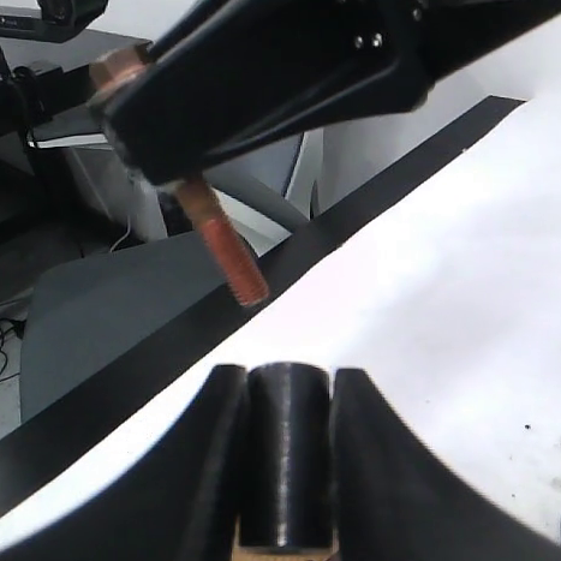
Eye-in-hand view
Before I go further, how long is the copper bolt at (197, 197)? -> 40 millimeters
